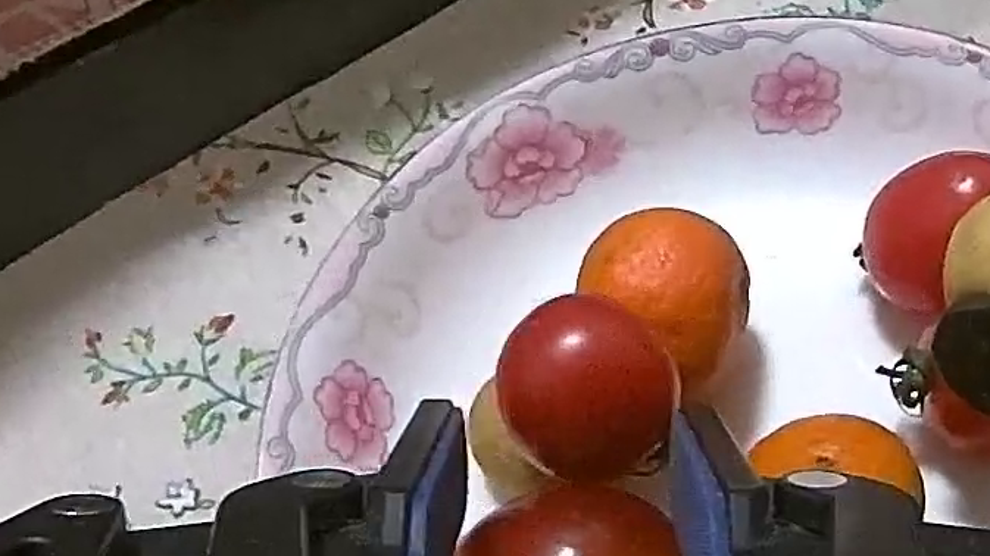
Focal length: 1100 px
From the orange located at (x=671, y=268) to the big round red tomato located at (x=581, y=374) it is 4 cm.
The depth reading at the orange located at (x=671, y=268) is 18 cm.
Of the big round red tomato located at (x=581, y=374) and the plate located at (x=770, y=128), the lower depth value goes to the big round red tomato.
